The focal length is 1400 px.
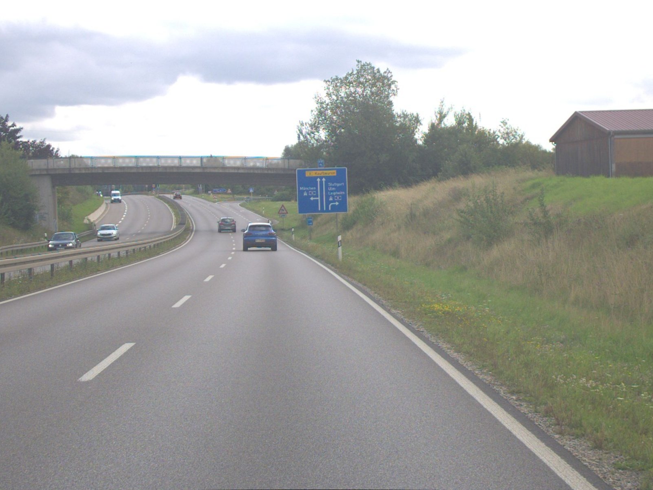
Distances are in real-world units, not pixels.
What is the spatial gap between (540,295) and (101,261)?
872 inches

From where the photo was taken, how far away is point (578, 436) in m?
10.2

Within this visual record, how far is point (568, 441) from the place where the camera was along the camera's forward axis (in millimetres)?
10150

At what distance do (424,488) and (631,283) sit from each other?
1719 cm

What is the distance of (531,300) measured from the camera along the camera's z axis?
28.2 metres

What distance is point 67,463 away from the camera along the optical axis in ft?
29.2

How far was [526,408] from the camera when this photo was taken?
39.4 ft

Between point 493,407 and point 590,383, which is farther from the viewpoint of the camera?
point 590,383

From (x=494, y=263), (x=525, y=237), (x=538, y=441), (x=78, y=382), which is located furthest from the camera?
(x=525, y=237)

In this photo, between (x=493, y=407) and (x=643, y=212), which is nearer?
(x=493, y=407)

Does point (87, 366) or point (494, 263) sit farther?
point (494, 263)

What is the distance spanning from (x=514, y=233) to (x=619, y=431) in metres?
33.0

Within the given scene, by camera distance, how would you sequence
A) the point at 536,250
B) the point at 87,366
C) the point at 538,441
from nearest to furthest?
1. the point at 538,441
2. the point at 87,366
3. the point at 536,250

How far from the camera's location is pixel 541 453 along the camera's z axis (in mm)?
9411

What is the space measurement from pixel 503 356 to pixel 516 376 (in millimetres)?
2415

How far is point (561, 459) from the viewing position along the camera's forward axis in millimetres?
9111

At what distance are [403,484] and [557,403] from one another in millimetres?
4065

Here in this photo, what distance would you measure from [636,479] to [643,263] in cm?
1698

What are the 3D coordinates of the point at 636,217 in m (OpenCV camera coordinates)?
(6.85, -0.60, 31.02)

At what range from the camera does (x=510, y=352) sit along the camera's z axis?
17.0 meters

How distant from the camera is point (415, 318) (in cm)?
2317

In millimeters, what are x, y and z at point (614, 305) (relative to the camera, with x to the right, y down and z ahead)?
(5002, 1038, 24346)

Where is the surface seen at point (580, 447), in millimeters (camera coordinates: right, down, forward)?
(1802, 1425, 9949)
